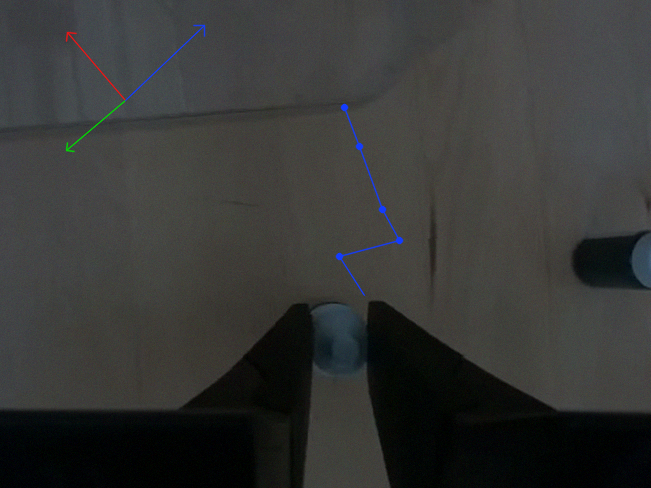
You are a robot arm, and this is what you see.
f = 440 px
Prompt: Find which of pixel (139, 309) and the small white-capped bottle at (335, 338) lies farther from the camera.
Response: Pixel (139, 309) is the farther one.

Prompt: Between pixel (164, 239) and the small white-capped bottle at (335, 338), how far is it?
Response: I get 66 millimetres.

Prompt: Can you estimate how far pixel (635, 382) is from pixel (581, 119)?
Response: About 99 millimetres apart.

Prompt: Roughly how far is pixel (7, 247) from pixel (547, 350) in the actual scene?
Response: They're about 180 millimetres apart.

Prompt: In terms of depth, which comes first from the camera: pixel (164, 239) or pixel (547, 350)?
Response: Pixel (164, 239) sits closer.

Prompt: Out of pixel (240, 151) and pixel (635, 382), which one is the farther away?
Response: Pixel (635, 382) is farther.

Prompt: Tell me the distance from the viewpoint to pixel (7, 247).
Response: The depth is 124 millimetres.

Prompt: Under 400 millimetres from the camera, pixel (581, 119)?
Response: Yes.

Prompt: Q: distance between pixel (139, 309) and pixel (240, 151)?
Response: It's about 59 millimetres.

